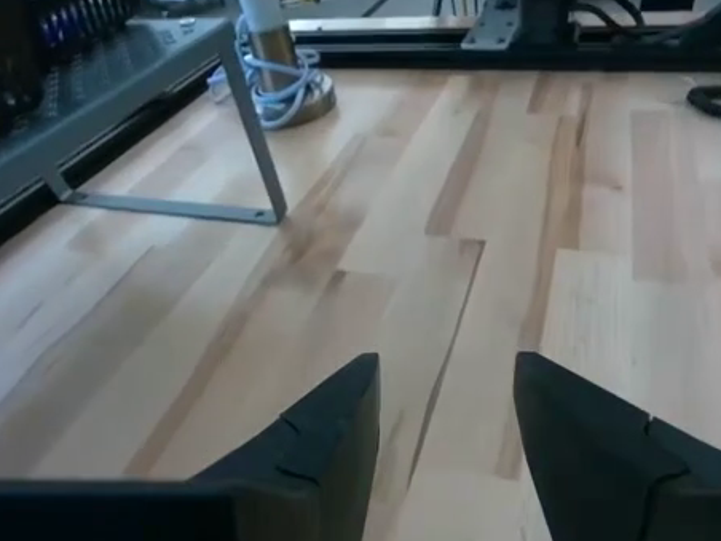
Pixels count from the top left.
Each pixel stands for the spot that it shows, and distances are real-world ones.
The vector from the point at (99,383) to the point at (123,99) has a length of 150 mm.
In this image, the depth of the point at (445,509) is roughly 201 mm.
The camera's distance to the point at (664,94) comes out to 434 mm.
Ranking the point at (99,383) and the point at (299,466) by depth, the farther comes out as the point at (99,383).
